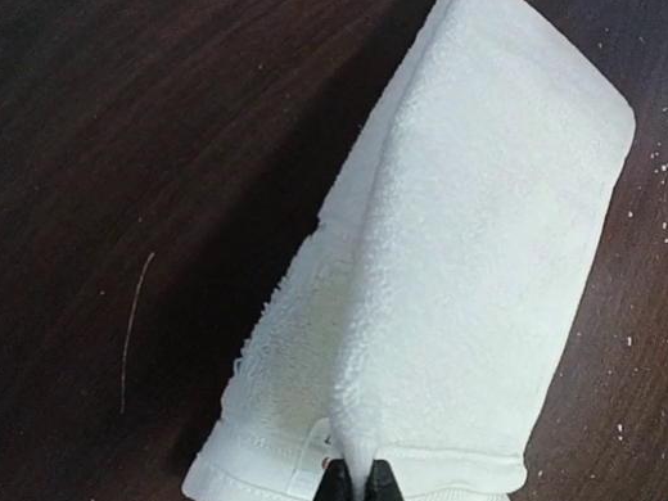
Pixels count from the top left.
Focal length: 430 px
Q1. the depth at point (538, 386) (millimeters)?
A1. about 166 mm

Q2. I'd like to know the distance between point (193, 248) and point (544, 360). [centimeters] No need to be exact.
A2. about 15 cm

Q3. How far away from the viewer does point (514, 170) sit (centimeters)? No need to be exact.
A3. about 16 cm

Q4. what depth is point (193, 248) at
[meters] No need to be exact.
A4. about 0.14 m

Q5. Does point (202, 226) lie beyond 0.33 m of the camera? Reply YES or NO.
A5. NO

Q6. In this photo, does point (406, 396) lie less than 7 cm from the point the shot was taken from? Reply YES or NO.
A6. NO

